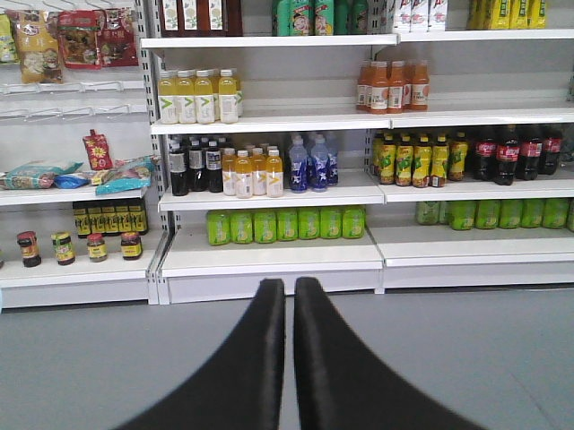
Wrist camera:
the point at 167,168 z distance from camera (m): 1.9
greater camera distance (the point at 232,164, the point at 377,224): point at 377,224
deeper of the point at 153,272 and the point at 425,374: point at 153,272
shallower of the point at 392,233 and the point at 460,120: point at 460,120
